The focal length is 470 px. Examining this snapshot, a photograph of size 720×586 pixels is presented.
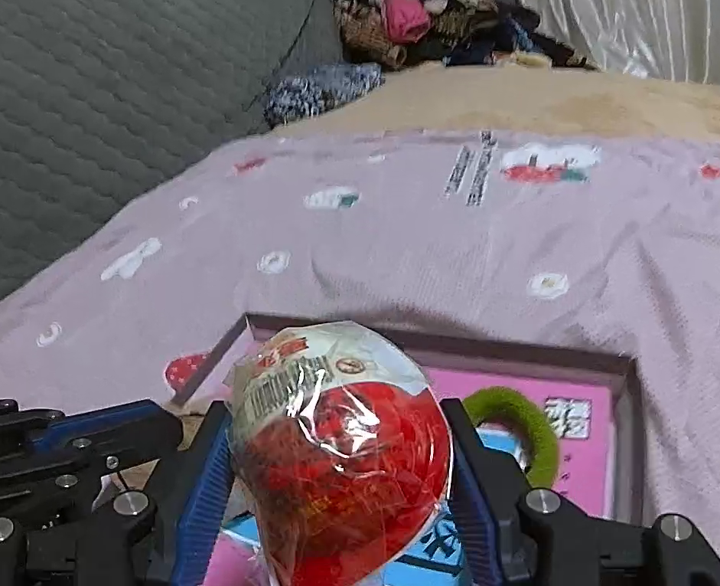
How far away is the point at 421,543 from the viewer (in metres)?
0.23

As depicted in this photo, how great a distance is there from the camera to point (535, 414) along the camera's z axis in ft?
0.86

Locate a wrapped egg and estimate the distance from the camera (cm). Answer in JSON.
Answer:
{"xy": [335, 459], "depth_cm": 8.8}

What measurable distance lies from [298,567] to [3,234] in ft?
2.45

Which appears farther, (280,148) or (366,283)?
(280,148)

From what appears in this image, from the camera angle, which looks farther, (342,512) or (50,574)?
(342,512)

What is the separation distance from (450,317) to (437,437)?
0.27 meters

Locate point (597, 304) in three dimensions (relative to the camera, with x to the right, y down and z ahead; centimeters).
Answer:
(19.0, 0.9, 34.2)

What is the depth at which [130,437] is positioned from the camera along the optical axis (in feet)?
0.51

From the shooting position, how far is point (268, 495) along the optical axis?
9.0 cm

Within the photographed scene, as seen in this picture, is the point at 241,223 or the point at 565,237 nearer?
the point at 565,237

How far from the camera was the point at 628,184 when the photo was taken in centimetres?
50.6

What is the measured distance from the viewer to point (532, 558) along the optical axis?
0.07 m

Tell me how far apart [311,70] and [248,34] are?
285mm

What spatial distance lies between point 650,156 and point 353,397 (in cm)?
67.5

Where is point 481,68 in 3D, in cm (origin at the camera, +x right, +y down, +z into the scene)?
(38.9, -70.3, 132.8)

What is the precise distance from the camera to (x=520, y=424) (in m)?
0.27

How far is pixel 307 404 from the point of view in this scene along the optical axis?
0.10m
